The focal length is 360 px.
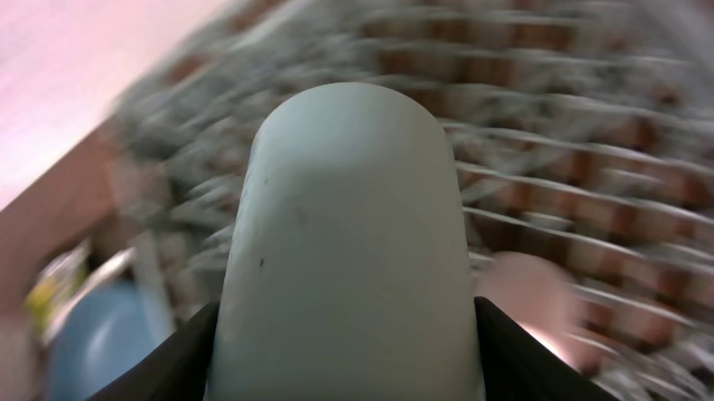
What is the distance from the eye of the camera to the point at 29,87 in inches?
18.33

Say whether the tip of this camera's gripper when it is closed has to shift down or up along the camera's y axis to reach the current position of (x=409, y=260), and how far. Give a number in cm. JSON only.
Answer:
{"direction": "up", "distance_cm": 2.2}

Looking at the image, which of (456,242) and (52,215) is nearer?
(456,242)

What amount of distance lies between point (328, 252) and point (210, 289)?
0.356m

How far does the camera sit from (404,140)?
0.296 ft

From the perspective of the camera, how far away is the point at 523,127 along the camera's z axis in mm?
312

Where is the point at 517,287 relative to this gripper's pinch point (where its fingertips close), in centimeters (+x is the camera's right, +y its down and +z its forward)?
(10.6, 2.3, 14.0)

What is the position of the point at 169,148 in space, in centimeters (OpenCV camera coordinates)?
(-23.1, -6.3, 45.2)

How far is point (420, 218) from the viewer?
81mm

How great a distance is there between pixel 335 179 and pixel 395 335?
1.37 inches

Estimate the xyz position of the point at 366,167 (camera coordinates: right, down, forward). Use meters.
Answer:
(0.003, -0.007, 0.082)

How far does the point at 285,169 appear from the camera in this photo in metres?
0.087

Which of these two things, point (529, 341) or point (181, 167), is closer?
point (529, 341)

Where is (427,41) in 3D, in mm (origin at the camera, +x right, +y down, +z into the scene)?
(74, -157, 361)

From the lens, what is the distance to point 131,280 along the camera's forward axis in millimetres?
471

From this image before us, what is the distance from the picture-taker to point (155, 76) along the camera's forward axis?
0.390 meters

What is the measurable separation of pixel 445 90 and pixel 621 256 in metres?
0.201

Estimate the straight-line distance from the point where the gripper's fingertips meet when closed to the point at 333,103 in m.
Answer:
0.060

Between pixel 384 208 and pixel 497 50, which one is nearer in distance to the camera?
pixel 384 208

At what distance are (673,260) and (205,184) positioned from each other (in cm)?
45.0

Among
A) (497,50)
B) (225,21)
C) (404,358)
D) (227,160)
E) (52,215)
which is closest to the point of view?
(404,358)

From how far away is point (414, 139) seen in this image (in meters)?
0.092

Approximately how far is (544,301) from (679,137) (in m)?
0.162

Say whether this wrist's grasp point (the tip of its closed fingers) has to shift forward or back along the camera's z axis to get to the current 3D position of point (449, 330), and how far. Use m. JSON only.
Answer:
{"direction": "back", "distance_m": 0.021}

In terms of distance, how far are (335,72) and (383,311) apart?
1.189 feet

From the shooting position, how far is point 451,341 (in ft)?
0.241

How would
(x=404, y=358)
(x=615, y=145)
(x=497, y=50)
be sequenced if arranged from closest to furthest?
(x=404, y=358)
(x=615, y=145)
(x=497, y=50)
